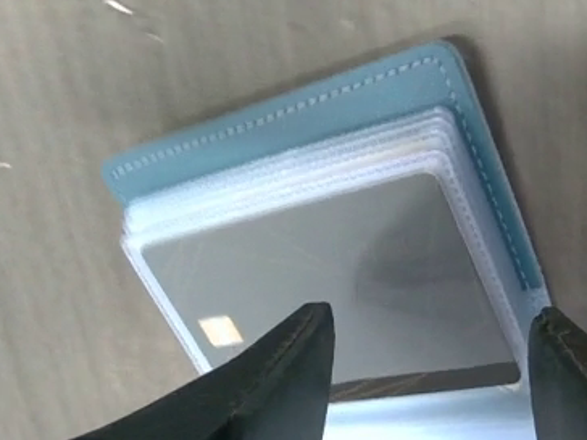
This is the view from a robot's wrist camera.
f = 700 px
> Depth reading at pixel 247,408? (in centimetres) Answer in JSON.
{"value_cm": 9.1}
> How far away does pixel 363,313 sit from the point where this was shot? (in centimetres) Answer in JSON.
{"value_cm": 16.0}
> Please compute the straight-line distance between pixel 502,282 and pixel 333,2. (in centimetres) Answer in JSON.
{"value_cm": 7.0}
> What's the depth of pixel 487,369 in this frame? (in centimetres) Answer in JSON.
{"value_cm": 14.8}
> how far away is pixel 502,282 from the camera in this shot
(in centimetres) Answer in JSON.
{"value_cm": 14.1}
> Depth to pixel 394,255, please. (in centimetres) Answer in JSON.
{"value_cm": 14.9}
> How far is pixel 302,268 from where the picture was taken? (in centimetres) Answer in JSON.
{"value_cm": 16.4}
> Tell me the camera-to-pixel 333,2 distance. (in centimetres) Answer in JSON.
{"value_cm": 15.2}
